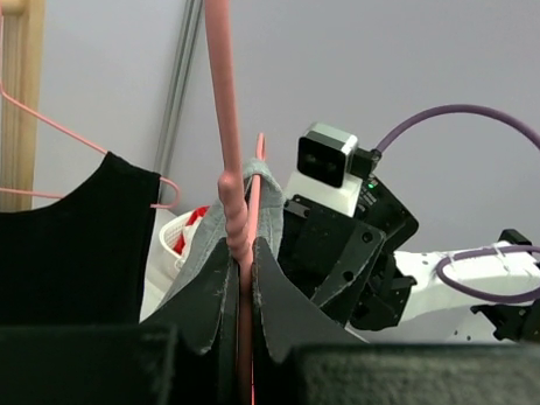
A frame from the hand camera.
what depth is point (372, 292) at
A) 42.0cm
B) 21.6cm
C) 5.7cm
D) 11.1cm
A)
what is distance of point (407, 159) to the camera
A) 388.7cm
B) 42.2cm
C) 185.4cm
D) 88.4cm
D)
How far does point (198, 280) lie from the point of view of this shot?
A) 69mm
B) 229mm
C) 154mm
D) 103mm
D)
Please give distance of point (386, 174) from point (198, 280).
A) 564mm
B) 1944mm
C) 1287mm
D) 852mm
D)
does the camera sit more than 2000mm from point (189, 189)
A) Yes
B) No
B)
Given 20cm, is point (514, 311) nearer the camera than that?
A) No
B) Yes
A)
